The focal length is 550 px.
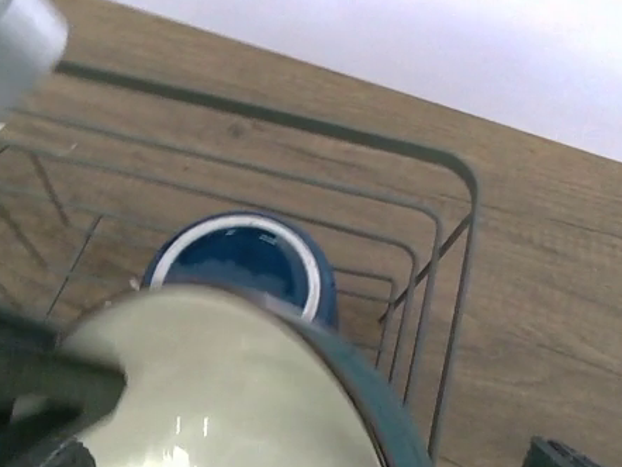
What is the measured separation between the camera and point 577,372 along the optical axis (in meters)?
0.321

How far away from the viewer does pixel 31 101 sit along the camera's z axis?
16.78 inches

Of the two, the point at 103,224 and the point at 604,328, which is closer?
the point at 604,328

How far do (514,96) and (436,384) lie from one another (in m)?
0.223

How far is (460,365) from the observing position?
1.054 feet

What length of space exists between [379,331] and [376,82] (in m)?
0.217

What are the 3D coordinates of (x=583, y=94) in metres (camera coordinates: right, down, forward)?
(0.188, -0.095, 0.388)

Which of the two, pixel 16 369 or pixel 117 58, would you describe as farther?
pixel 117 58

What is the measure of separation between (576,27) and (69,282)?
0.358 m

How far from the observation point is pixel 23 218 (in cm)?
36.8

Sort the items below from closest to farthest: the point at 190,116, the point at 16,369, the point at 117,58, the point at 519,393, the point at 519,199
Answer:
the point at 16,369 → the point at 519,393 → the point at 519,199 → the point at 190,116 → the point at 117,58

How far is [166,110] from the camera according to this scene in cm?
42.7

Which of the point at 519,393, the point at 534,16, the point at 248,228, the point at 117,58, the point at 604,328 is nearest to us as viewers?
the point at 248,228

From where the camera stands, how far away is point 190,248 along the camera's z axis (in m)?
0.234

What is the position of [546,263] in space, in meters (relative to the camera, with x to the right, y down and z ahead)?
(0.155, 0.020, 0.363)

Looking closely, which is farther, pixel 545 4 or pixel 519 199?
pixel 519 199

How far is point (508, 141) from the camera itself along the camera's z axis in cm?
42.2

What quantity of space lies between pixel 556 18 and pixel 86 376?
1.154ft

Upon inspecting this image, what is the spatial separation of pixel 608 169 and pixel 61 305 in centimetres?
39.2

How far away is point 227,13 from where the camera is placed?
45.9 centimetres

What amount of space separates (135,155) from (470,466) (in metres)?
0.303

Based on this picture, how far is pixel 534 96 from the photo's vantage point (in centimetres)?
40.4

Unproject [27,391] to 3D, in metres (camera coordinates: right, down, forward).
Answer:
(-0.061, 0.034, 0.115)
